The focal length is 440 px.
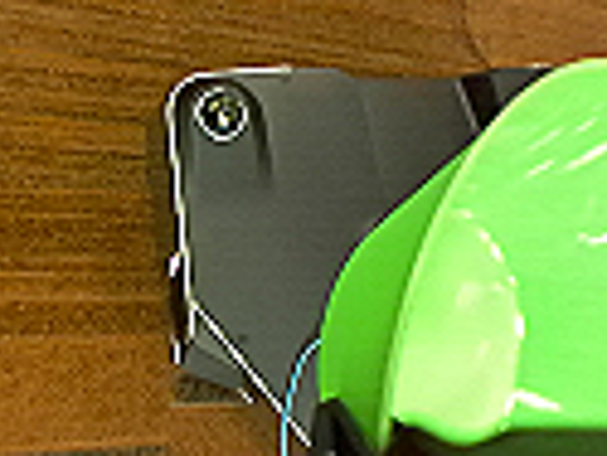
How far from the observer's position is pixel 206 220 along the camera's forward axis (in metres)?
0.45

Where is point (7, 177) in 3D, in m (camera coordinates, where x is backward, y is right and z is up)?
(-0.652, -0.462, 0.080)

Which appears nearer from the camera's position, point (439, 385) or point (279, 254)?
point (439, 385)

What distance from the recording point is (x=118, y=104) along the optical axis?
0.72 meters

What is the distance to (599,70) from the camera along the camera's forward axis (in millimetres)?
148

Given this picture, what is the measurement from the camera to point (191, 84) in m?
0.48

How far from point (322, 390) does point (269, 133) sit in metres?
0.39

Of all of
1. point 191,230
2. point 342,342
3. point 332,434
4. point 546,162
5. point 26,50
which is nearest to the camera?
point 332,434

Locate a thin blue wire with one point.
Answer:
(288, 395)

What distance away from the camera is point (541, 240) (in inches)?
7.41

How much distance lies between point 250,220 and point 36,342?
1.421ft

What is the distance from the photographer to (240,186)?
0.47 metres

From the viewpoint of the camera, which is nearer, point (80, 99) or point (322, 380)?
point (322, 380)

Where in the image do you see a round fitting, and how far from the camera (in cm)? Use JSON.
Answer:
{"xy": [220, 114], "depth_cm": 47.6}

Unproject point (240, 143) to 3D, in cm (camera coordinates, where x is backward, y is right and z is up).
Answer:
(-48.2, -7.0, 9.4)

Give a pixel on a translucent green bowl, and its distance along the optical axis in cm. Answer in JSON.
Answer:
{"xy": [541, 254], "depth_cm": 19.2}

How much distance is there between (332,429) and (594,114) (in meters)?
0.14

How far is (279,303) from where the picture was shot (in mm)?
451

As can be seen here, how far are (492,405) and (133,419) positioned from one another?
2.086 feet

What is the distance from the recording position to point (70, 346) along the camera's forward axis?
65.5 centimetres
